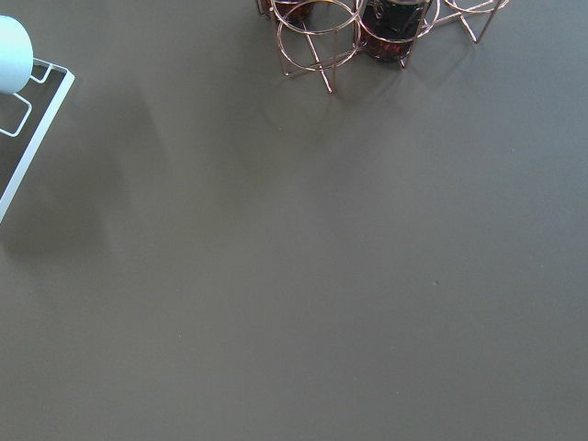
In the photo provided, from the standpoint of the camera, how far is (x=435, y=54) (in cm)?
49.4

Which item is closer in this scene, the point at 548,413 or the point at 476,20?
the point at 548,413

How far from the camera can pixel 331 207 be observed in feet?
1.511

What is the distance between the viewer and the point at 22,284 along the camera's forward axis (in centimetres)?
46.4

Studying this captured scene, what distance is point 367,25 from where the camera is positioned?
470mm

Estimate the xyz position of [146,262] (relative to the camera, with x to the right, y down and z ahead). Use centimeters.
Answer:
(-15.9, 4.2, 46.0)

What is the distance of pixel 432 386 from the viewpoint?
0.411 metres

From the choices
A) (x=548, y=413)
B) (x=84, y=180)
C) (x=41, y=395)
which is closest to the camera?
(x=548, y=413)

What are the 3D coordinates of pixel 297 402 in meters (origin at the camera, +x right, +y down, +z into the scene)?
(0.003, 0.175, 0.417)

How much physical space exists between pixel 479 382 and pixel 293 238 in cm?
22.9

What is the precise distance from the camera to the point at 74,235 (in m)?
0.473

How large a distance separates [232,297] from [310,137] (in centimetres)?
19.5

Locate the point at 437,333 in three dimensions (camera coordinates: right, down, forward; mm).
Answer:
(142, 110, 422)

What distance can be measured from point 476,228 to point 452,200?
0.122ft

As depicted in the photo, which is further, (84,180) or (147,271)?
(84,180)

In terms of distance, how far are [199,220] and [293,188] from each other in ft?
0.354

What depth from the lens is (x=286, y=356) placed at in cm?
42.7

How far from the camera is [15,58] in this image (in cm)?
41.6

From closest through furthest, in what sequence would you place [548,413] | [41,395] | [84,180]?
[548,413], [41,395], [84,180]

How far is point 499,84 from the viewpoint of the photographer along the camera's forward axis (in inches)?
18.92

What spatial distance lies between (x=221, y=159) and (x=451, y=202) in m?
0.255

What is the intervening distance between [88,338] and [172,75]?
31.2 cm

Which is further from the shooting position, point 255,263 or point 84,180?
point 84,180
